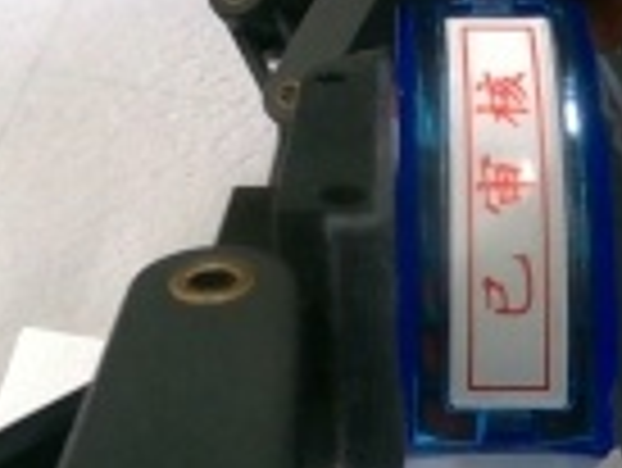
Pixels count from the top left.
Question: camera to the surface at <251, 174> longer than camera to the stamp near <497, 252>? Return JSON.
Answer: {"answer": true}

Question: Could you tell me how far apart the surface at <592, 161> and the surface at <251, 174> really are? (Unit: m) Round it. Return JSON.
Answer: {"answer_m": 0.21}

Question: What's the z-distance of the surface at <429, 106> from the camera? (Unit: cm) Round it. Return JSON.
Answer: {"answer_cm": 11}

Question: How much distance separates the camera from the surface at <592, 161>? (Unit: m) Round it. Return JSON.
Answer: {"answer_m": 0.11}

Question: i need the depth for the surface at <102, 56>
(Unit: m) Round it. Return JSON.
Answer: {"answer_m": 0.34}

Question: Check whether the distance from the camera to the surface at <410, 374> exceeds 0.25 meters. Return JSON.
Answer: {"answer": false}

